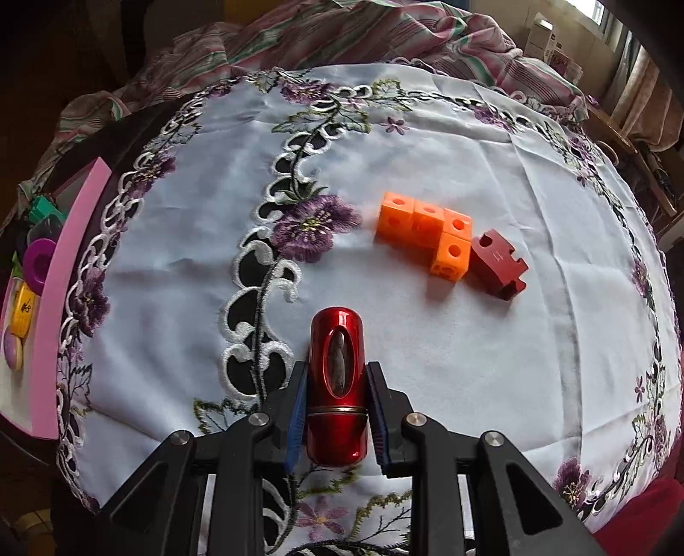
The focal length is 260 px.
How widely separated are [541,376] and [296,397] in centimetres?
15.2

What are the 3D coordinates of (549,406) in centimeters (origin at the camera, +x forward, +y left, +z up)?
(11.8, -13.9, -7.0)

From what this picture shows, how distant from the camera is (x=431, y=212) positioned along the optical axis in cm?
14.8

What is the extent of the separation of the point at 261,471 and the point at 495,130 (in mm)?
354

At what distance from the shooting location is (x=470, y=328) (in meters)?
0.141

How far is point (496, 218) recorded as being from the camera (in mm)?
172

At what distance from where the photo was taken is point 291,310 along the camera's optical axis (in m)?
0.146

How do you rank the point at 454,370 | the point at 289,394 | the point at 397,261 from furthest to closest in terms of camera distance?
the point at 397,261
the point at 454,370
the point at 289,394

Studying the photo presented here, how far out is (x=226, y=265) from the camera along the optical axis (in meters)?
0.156

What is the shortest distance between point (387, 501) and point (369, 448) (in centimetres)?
3.3

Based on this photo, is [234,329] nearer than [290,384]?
No

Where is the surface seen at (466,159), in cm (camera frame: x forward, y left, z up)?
(19.6, -12.0, 12.9)

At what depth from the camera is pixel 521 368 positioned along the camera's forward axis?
0.130 meters

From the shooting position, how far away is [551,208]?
0.178 metres

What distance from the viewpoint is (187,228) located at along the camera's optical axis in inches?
6.59

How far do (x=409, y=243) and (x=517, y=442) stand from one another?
14.5cm
